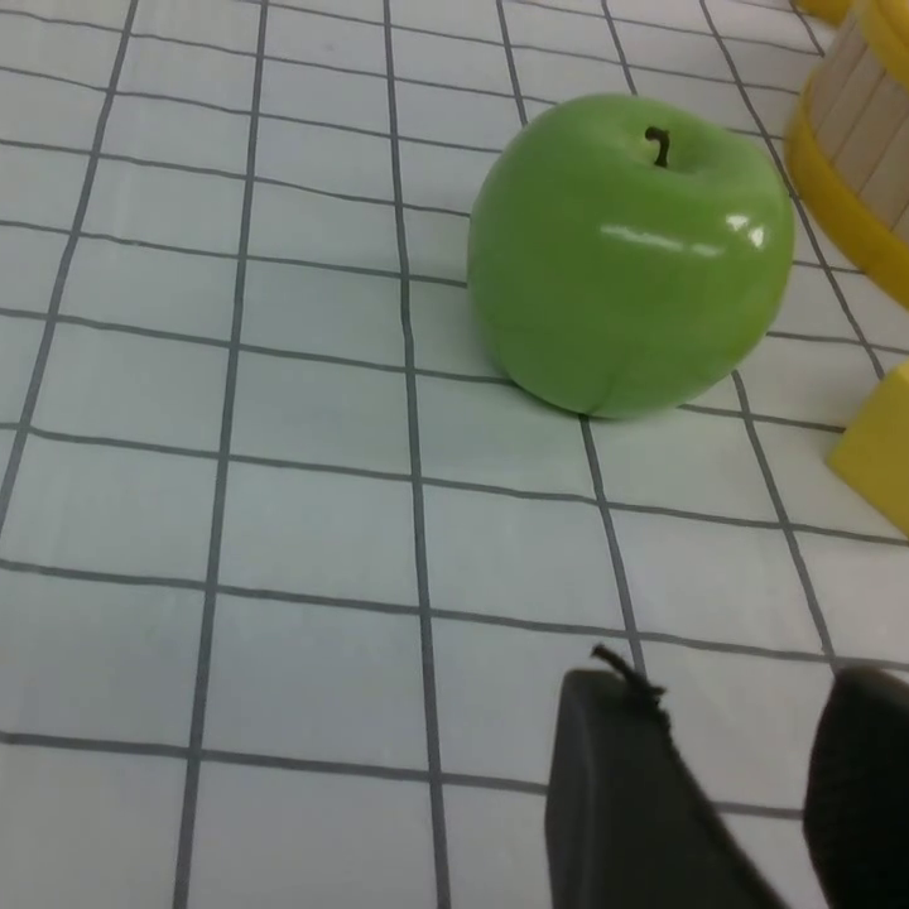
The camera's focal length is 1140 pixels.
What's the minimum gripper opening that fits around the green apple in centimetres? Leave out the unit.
7.7
